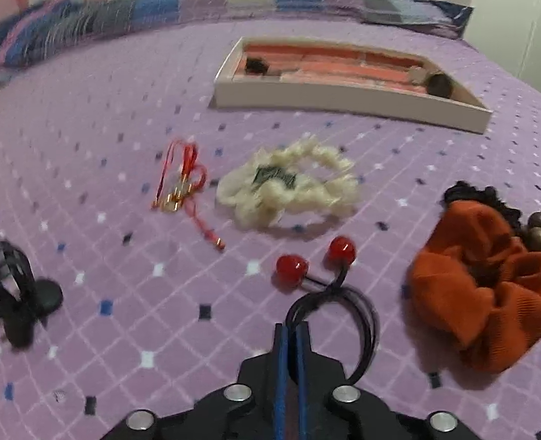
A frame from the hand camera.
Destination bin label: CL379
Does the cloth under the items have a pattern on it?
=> Yes, it does
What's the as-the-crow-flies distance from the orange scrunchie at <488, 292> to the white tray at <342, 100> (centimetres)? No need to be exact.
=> 26 cm
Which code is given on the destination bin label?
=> CL379
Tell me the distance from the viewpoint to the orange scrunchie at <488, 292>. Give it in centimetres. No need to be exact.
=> 11 cm
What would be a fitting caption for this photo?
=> Hair accessories scattered on a patterned cloth in front of a shallow box.
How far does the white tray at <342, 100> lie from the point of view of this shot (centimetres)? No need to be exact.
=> 32 cm
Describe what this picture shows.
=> Several hair ties and scrunchies lie spread out on a patterned light purple cloth, with a shallow open box behind them and a dark gripper reaching in from the bottom.
